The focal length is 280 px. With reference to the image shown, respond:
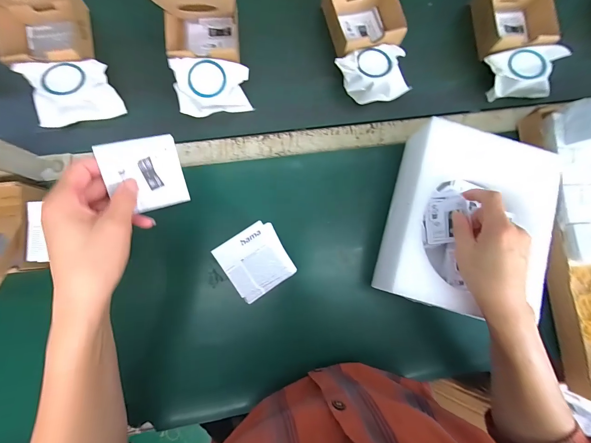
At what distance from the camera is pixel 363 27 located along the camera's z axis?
45.9cm

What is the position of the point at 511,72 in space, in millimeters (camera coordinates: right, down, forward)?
(327, -226, 425)

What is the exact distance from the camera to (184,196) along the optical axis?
1.052 ft

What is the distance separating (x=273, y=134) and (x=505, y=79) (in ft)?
1.209

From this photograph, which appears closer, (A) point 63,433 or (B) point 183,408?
(A) point 63,433

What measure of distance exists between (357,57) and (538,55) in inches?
10.98

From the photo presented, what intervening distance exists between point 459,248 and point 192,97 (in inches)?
16.10

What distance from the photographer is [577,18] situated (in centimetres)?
54.0

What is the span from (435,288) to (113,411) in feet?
1.235

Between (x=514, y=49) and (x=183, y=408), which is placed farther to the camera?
(x=514, y=49)

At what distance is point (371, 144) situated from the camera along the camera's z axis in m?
0.440

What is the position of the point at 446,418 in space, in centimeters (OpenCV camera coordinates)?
(15.6, 20.3, 28.9)

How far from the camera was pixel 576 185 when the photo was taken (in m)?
0.390

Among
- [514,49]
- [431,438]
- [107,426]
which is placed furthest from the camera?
[514,49]

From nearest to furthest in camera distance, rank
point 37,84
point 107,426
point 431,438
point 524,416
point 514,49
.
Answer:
point 431,438 → point 107,426 → point 524,416 → point 37,84 → point 514,49

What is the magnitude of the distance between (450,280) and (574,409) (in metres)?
0.558

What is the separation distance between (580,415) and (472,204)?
0.601 meters

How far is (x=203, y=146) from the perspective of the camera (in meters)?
0.422

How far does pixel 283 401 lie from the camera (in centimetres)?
31.1

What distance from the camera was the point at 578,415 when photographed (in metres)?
0.594

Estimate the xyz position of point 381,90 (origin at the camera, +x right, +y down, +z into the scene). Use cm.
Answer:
(13.2, -20.2, 43.2)

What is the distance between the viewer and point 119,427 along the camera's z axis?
0.294 metres

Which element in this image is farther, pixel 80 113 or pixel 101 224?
pixel 80 113
